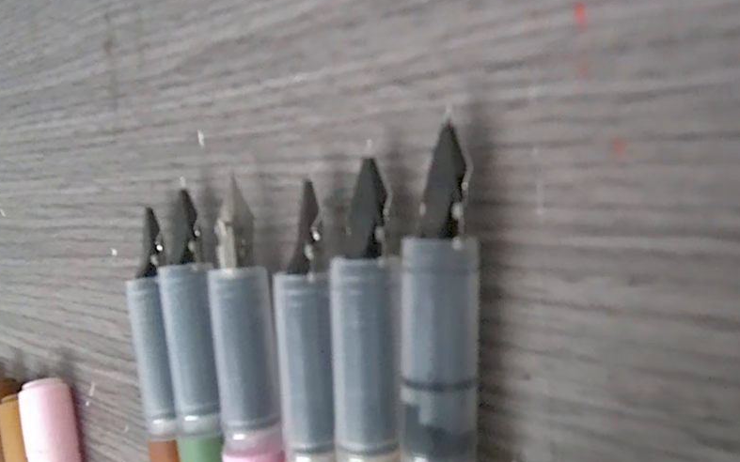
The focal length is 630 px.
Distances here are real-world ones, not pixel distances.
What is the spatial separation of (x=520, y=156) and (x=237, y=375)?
2.34 inches

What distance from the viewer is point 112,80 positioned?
0.15 meters

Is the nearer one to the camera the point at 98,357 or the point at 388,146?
the point at 388,146

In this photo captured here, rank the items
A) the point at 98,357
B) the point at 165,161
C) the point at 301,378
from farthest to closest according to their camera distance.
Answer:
1. the point at 98,357
2. the point at 165,161
3. the point at 301,378

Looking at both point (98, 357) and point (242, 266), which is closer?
point (242, 266)

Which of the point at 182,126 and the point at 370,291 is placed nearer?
the point at 370,291

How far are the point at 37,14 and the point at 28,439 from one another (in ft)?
0.33

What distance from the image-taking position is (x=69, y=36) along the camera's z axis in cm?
15.9

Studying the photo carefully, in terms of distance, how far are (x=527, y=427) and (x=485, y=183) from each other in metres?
0.03

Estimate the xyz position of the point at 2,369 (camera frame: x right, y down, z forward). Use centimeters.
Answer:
(-11.9, 4.4, 21.1)

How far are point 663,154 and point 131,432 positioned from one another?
5.43 inches

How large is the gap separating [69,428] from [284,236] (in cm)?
10.3

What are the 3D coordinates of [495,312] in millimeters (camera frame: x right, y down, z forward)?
(17, 11, 84)

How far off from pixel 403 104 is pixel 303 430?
48mm

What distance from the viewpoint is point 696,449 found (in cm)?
6.7

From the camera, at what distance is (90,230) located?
0.527 feet

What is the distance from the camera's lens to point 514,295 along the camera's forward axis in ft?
0.27

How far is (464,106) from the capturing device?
0.283ft

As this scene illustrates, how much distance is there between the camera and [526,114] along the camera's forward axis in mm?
80

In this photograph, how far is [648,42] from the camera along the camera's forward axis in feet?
0.23

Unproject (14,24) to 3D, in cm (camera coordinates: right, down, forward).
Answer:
(-9.0, -4.7, 17.8)

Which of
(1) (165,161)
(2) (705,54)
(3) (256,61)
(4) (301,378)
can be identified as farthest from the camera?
(1) (165,161)

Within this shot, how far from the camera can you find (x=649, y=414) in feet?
0.23
